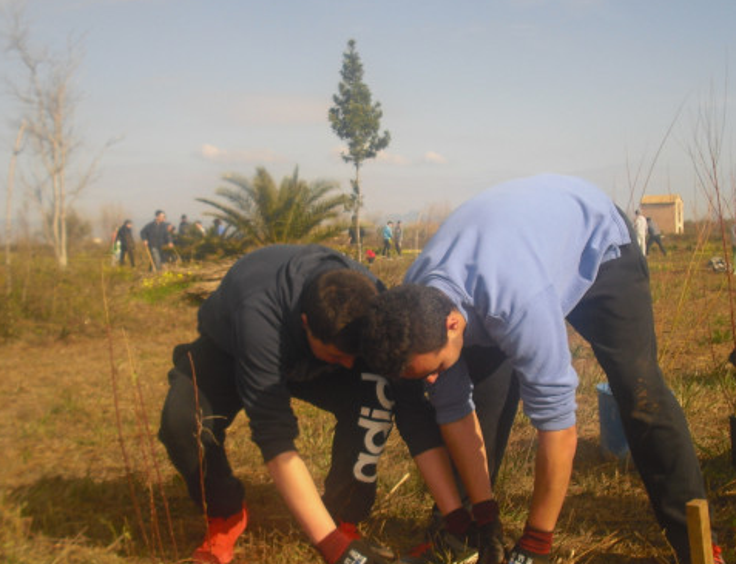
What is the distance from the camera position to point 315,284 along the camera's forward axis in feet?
6.65

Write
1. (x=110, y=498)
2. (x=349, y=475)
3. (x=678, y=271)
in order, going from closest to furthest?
(x=349, y=475) → (x=110, y=498) → (x=678, y=271)

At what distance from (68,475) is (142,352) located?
3829 millimetres

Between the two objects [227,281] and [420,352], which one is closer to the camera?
[420,352]

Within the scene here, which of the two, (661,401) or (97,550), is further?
(97,550)

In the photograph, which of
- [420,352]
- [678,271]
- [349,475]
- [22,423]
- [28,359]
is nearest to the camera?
[420,352]

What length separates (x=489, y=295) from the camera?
183cm

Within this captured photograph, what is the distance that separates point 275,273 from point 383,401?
64 centimetres

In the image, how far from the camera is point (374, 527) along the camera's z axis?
291 centimetres

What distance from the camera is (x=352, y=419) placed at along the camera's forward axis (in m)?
2.58

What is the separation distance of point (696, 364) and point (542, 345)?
3.97m

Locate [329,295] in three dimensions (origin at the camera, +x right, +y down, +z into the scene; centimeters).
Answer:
(-10, 4, 194)

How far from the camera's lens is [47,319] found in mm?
7891

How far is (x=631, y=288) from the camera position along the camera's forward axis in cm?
216

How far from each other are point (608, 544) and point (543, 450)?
81cm

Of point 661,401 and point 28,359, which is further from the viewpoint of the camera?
point 28,359

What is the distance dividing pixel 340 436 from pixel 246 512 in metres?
0.54

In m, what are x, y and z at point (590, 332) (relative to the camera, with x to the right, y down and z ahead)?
(0.72, 0.16, 2.24)

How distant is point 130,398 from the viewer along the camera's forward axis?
17.1 ft

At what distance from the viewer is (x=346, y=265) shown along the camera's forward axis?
2.36m

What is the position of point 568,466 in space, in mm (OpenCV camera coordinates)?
(583, 535, 2025)

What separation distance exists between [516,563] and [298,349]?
944 mm

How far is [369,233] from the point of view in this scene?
1463cm
